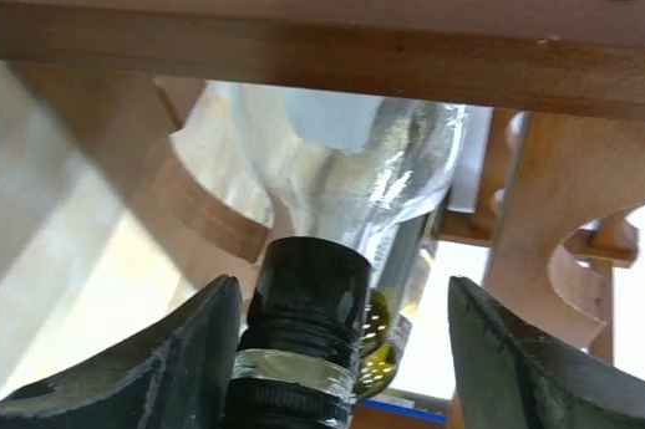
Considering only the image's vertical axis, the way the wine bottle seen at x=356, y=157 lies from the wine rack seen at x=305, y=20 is down.
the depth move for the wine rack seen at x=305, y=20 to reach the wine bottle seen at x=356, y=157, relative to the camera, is farther
